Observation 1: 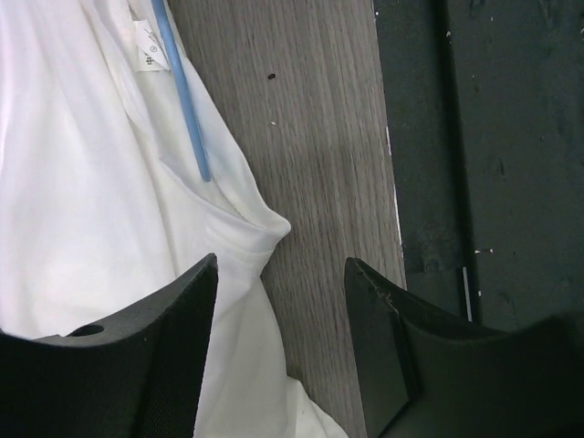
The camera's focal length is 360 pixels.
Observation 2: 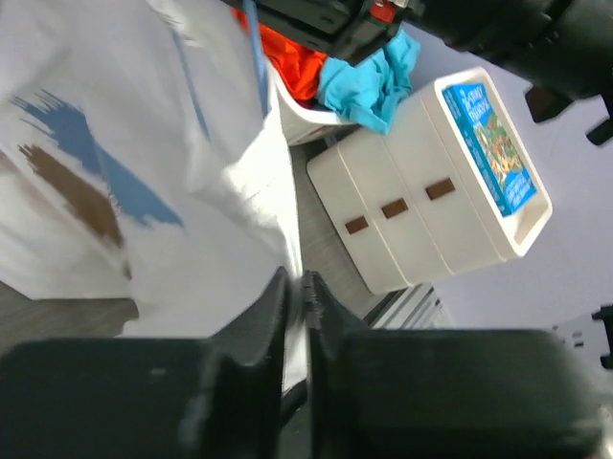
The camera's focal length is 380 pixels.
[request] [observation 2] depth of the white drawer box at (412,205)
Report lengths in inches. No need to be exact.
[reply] 22
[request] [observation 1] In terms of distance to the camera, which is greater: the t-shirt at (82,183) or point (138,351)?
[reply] t-shirt at (82,183)
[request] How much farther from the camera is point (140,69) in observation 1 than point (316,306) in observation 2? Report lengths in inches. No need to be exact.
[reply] 3
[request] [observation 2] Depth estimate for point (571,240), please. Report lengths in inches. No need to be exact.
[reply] 25
